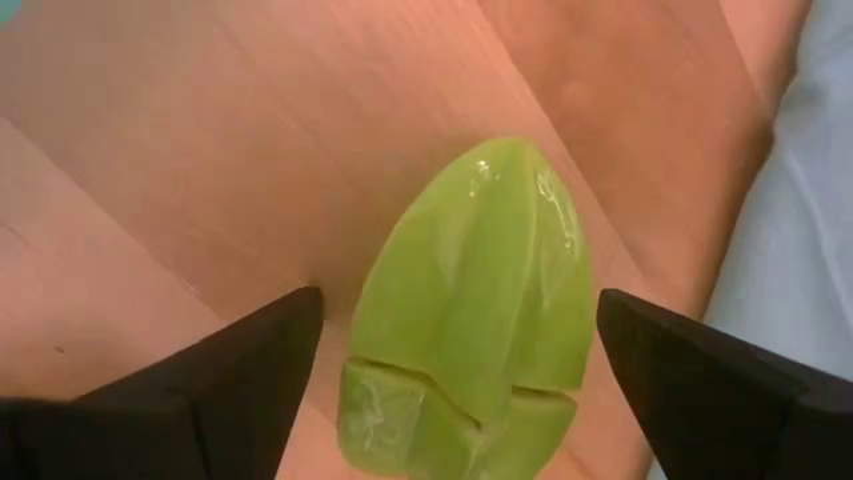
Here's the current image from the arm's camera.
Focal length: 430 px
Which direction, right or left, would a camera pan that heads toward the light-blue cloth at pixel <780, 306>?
right

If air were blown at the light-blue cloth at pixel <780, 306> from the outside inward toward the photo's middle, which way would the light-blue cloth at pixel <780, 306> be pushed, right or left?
left

